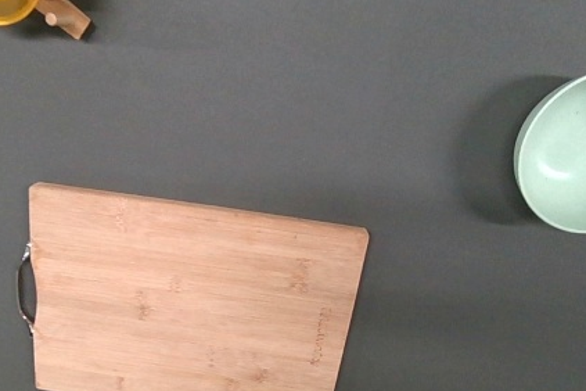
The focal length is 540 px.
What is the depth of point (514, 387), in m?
0.579
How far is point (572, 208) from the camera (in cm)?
47.4
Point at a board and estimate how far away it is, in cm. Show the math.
Pixel: (190, 311)
Endpoints: (35, 285), (347, 331)
Apparent size = sqrt((347 - 35)^2 + (331 - 285)^2) = 315 px
Physical size ≈ 32.8 cm
Depth = focal length * physical size / apparent size = 540 * 32.8 / 315 = 56.2 cm
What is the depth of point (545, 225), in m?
0.511
